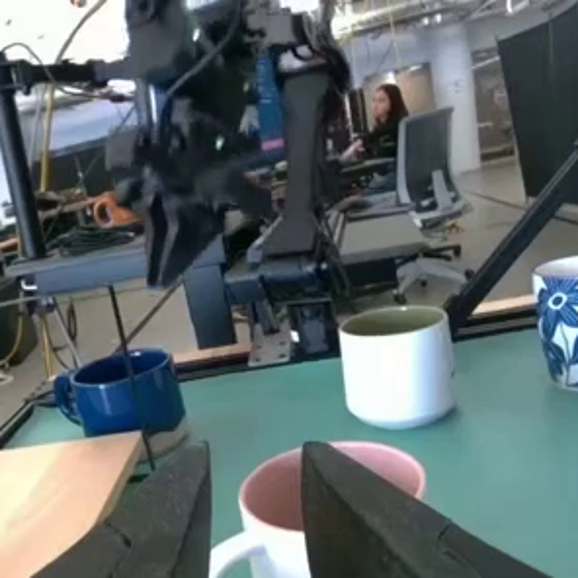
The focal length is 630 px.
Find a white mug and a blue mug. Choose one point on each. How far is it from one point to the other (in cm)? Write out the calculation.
White mug: pixel (395, 338), depth ≈ 53.8 cm
Blue mug: pixel (112, 409), depth ≈ 60.1 cm
Offset across the image ≈ 25.8 cm
Depth offset = 60.1 - 53.8 = 6.3 cm
Straight-line distance = √(offset across the image² + depth offset²) = √(25.8² + 6.3²) = 26.6 cm
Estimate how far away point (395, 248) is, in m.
1.189
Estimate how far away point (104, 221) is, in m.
1.356
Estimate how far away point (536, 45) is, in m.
4.104
